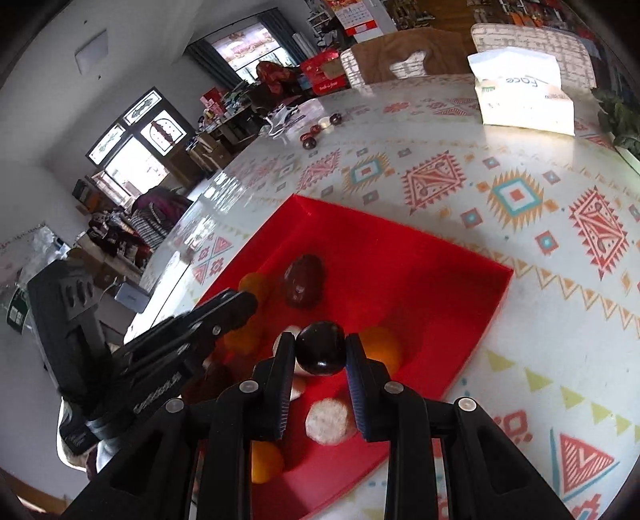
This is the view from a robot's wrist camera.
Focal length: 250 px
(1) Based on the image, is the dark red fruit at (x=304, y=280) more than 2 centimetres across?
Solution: yes
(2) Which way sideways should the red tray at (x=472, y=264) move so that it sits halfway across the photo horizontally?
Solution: left
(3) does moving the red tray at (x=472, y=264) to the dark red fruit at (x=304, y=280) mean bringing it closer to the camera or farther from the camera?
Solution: farther
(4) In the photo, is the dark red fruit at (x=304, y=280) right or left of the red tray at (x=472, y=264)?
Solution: left
